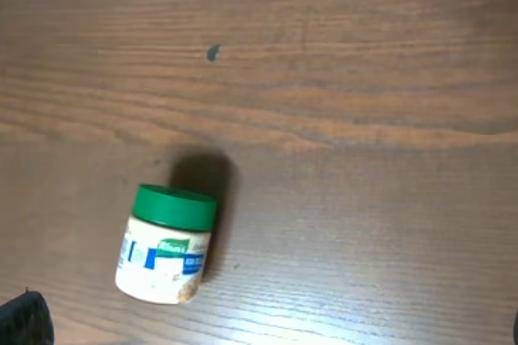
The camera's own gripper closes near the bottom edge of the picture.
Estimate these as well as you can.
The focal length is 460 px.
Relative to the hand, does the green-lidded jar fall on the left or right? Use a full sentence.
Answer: In this image, the green-lidded jar sits on the gripper's left.
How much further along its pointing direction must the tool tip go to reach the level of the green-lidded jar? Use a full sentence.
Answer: The approach depth from the fingertips to the green-lidded jar is about 23.0 centimeters.
